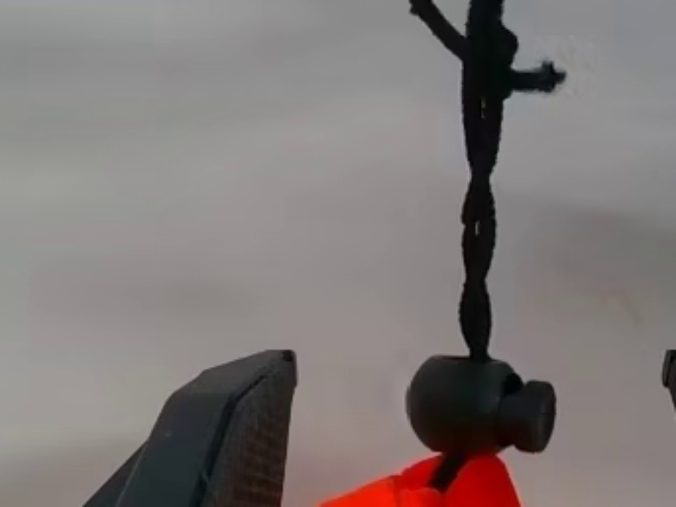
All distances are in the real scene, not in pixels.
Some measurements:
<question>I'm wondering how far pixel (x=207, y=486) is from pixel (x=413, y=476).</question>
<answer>~46 mm</answer>
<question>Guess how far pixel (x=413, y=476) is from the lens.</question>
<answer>~108 mm</answer>
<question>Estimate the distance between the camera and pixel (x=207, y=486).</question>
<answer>~69 mm</answer>
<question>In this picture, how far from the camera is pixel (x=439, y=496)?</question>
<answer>~106 mm</answer>
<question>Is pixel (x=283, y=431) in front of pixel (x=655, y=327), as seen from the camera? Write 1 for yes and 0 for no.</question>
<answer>1</answer>
